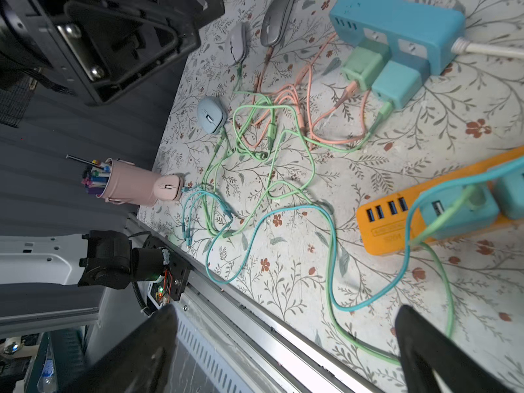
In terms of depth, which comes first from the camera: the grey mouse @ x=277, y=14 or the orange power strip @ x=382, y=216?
orange power strip

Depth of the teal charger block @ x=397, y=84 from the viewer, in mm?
238

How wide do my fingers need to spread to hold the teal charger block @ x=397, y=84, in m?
0.042

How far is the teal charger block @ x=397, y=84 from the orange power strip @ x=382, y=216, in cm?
13.5

